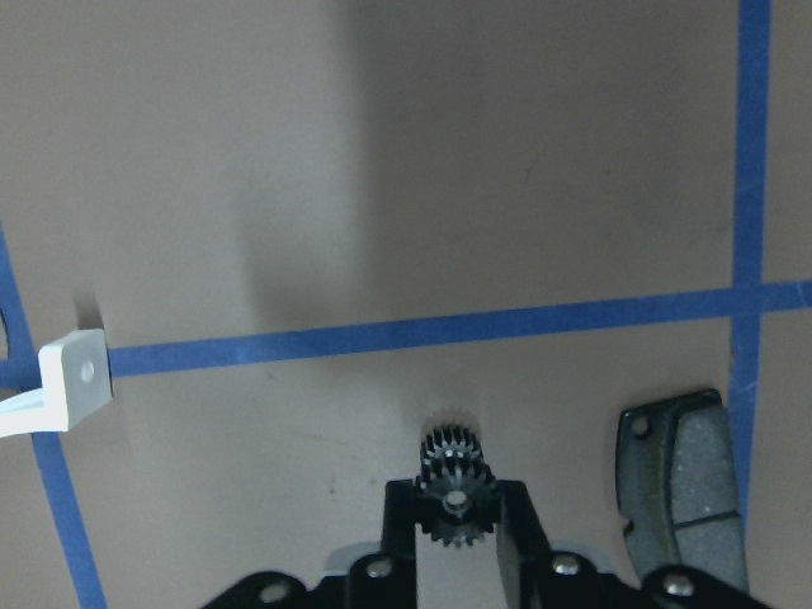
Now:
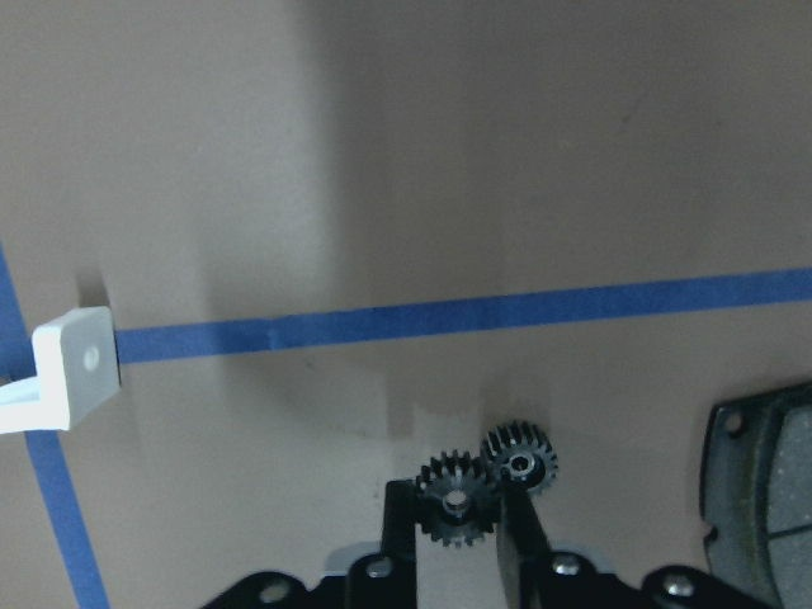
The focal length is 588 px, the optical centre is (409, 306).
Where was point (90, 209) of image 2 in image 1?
[88, 249]
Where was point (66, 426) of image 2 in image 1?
[66, 428]
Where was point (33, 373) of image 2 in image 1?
[39, 385]
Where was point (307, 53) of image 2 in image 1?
[264, 122]
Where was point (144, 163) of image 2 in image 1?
[132, 211]
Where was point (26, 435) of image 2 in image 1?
[32, 437]
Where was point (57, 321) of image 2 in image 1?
[59, 341]
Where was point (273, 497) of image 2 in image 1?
[243, 493]
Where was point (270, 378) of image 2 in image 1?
[239, 389]
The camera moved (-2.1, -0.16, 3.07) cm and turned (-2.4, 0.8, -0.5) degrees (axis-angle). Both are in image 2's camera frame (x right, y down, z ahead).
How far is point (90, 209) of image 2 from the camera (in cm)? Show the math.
In image 1: (88, 249)
Lens distortion: small
Corrected for the turn = (88, 249) rotated by (2.4, -0.8, 0.5) degrees = (76, 221)
Parallax in x = 76 - 90 = -14 px
Pixels from centre = 76 - 409 = -333 px
Depth = (focal length * move right - pixels from centre * move ahead) / parallax = (588 * (-2.1) - (-333) * 3.07) / (-14) = (-1234.8 - (-1022.31)) / (-14) = -212.49 / (-14) = 15.2 cm
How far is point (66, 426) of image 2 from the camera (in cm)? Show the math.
In image 1: (66, 428)
Lens distortion: small
Corrected for the turn = (66, 428) rotated by (2.4, -0.8, 0.5) degrees = (57, 400)
Parallax in y = 400 - 426 = -26 px
Pixels from centre = 400 - 306 = 94 px
Depth = (focal length * move down - pixels from centre * move ahead) / parallax = (588 * (-0.16) - 94 * 3.07) / (-26) = (-94.08 - 288.58) / (-26) = -382.66 / (-26) = 14.7 cm
